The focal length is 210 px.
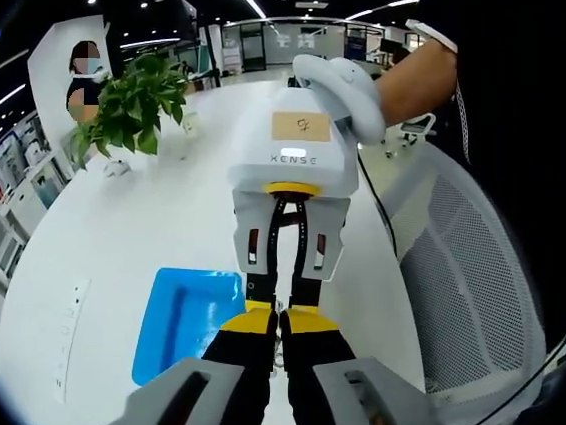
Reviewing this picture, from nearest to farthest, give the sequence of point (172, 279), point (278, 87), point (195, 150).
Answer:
point (172, 279) → point (195, 150) → point (278, 87)

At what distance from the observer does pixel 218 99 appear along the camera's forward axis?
3.598ft

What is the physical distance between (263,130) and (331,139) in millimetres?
30

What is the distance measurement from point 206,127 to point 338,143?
0.797 meters

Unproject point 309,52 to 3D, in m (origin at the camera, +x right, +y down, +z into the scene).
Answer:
(0.732, -4.232, 4.398)

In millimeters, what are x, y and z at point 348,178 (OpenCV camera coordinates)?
(30, -16, 94)

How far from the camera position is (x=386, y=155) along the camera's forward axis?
1960 mm

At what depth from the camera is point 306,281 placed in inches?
5.98

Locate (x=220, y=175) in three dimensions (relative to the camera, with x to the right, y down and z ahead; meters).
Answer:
(-0.150, -0.090, 0.490)

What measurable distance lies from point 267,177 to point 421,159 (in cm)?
32.8

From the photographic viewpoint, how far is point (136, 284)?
28.2 centimetres

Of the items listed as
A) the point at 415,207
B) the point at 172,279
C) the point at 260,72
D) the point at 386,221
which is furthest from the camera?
the point at 260,72

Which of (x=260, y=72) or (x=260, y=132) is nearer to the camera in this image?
(x=260, y=132)

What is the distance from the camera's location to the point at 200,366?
51 mm

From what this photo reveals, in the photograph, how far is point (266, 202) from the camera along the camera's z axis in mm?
150

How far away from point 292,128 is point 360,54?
608.1 cm

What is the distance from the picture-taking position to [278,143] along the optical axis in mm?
86

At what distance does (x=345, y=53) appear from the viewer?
13.735 feet

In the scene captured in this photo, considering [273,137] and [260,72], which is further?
[260,72]

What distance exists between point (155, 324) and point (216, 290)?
101 mm

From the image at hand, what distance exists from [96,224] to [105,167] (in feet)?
0.953

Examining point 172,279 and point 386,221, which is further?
point 386,221

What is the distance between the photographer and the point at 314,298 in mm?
151
